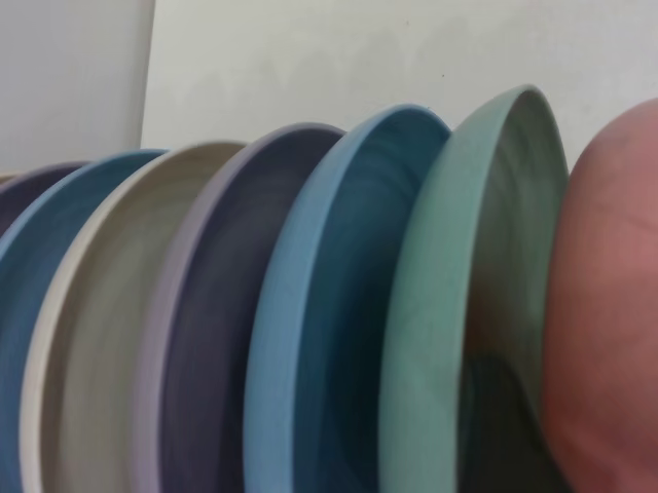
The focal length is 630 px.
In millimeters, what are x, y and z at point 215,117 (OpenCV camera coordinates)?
(-78, -89, 410)

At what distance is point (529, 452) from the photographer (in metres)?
0.091

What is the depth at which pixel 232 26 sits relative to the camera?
1.346ft

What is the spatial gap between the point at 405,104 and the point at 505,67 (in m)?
0.057

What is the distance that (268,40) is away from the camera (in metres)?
0.399

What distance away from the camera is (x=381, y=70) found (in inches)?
14.45

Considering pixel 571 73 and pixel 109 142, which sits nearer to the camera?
pixel 571 73

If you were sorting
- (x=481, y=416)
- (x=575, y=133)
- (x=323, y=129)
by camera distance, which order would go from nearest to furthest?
(x=481, y=416) → (x=323, y=129) → (x=575, y=133)

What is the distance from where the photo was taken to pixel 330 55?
38.1 centimetres

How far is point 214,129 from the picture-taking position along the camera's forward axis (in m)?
0.409

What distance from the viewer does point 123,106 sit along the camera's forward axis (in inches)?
16.73

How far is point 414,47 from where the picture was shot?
360 millimetres

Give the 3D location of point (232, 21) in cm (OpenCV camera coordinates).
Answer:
(-6.7, -15.1, 41.1)

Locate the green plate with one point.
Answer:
(452,308)

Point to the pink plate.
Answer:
(617, 308)

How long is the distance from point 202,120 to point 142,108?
0.052 m

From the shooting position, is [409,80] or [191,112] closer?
[409,80]

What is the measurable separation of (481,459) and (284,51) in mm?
346

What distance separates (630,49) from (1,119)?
33.3cm
